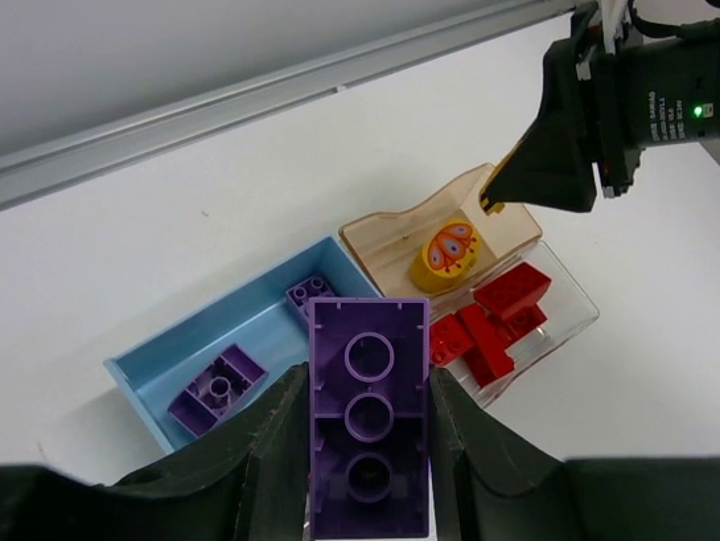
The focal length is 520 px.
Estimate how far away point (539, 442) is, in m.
0.434
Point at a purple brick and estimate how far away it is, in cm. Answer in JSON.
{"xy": [367, 340], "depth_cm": 14.0}
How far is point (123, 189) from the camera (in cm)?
41.3
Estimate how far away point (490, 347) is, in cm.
41.6
